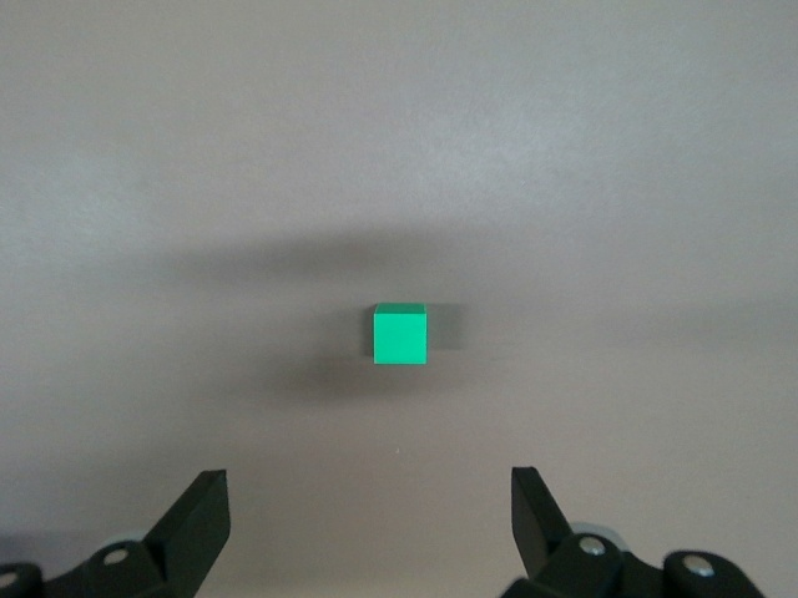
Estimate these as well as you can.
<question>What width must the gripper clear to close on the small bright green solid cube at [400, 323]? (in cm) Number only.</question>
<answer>3.5</answer>
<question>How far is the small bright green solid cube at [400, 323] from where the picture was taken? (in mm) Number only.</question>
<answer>325</answer>
